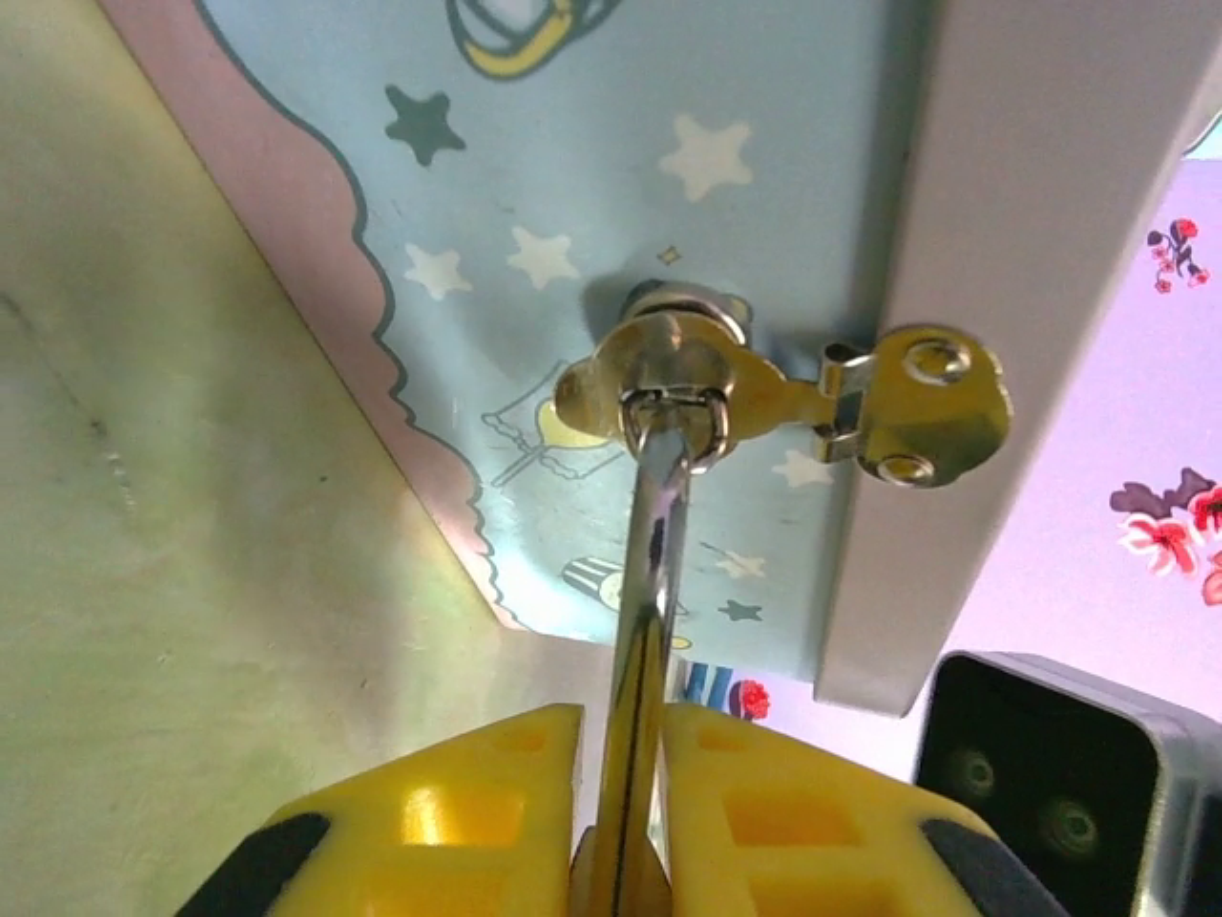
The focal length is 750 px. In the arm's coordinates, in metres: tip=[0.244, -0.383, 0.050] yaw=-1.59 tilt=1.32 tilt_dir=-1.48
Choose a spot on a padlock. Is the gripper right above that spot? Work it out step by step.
Padlock: pixel (646, 554)
Going straight down, the gripper lands at: (373, 645)
Offset right in the image ≈ -0.015 m, after correcting for the viewing angle (in raw pixels, the point is right of the landing spot)
Offset up in the image ≈ 0.031 m
Image right, in the arm's axes = (cos(yaw), sin(yaw)) = (cos(-1.59), sin(-1.59)) = (-0.019, -1.000)
Image up, in the arm's axes = (-sin(yaw), cos(yaw)) = (1.000, -0.019)
Move = offset right * image right + offset up * image up = -0.015 * (-0.019, -1.000) + 0.031 * (1.000, -0.019) = (0.031, 0.014) m
Target = tip + move = (0.244, -0.383) + (0.031, 0.014) = (0.275, -0.369) m
Length of the move = sqrt(0.031^2 + 0.014^2) = 0.034 m
Lined up (within 0.02 m)? 0.034 >= 0.02, so no
